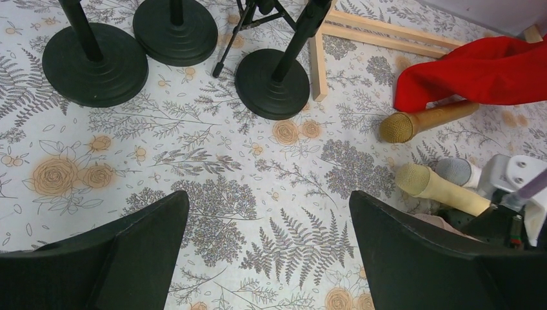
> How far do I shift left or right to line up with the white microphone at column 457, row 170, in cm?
28.1 cm to the right
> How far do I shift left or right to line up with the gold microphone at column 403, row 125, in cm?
19.3 cm to the right
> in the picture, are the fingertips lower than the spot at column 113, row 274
no
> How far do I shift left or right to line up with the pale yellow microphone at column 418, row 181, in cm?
20.7 cm to the right
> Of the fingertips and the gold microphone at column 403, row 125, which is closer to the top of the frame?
the gold microphone at column 403, row 125
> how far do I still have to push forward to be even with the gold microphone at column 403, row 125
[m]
0.220 m
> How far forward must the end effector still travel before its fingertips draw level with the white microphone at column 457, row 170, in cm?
17.4 cm
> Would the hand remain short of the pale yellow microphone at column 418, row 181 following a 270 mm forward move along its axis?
no
